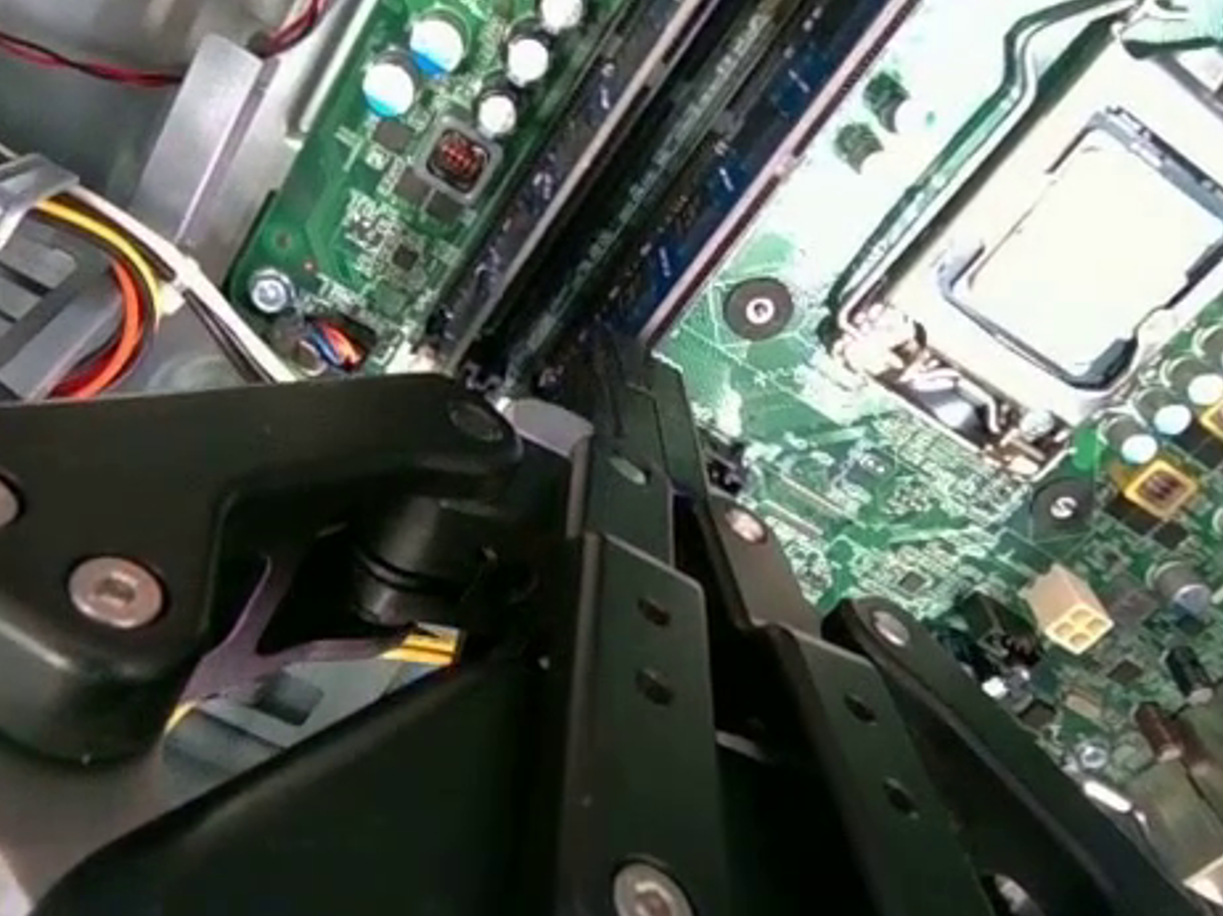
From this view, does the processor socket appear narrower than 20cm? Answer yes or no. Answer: Yes.
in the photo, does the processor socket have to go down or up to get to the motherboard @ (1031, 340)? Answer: Down.
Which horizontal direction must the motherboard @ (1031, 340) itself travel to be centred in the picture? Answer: Left.
